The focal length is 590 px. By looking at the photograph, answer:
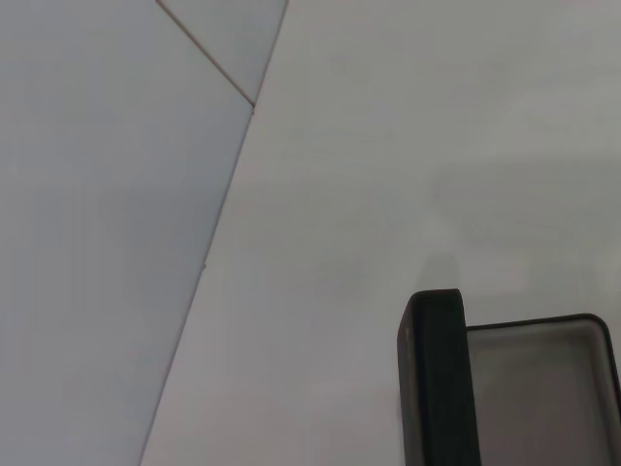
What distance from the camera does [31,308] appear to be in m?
0.309

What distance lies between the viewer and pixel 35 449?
314mm

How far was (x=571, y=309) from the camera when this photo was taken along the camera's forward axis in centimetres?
29.5

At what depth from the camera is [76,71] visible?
32.9 centimetres

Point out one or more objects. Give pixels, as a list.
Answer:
- case (444, 388)

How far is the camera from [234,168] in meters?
0.452

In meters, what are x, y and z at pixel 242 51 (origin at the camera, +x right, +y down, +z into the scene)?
(-0.047, -0.140, 0.452)

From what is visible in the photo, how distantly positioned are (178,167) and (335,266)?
126 millimetres

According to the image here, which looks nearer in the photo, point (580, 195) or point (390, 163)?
point (580, 195)

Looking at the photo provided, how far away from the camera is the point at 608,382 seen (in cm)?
27.1

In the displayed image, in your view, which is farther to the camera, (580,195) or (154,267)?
(154,267)

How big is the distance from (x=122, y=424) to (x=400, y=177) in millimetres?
234

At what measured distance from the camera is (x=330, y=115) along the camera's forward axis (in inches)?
17.17

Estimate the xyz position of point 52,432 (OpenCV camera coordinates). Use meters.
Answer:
(-0.135, 0.106, 0.322)

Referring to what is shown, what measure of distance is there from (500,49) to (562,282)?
0.167 metres

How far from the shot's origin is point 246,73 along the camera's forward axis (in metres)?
0.459

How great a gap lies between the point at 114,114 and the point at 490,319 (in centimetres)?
24.4
